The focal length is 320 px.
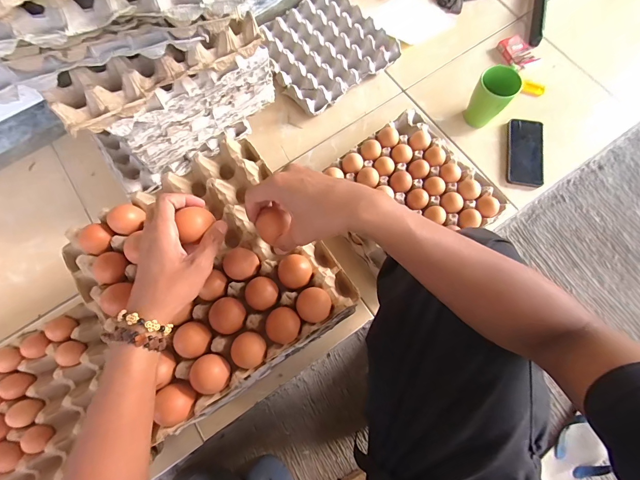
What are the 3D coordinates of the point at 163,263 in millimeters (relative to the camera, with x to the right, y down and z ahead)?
(-152, 22, 306)

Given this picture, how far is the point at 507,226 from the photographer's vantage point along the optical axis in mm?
812

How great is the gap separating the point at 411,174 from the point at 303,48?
17.48 inches

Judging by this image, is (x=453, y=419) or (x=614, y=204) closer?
(x=453, y=419)

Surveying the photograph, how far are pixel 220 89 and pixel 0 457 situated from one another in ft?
2.37

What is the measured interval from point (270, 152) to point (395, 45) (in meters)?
0.42

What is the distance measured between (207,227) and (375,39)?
73.6 centimetres

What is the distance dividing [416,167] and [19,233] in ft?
2.98

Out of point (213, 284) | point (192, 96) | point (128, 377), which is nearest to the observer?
point (128, 377)

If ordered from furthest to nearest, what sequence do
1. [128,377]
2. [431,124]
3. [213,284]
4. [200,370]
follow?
[431,124], [213,284], [200,370], [128,377]

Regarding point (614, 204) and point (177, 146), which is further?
point (614, 204)

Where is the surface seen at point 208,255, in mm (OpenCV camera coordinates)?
(-115, 16, 326)

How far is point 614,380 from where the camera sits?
9.49 inches

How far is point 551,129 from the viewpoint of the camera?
82.0 cm

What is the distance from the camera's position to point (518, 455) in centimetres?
35.7

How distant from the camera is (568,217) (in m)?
0.81

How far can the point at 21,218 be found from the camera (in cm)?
74.7

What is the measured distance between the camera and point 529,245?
0.79 m

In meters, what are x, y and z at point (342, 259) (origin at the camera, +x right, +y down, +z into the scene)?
(0.046, 0.041, 0.665)

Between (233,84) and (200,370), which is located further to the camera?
(233,84)

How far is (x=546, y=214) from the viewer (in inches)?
32.11

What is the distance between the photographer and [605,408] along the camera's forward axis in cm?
23.8

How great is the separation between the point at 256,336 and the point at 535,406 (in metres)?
0.33
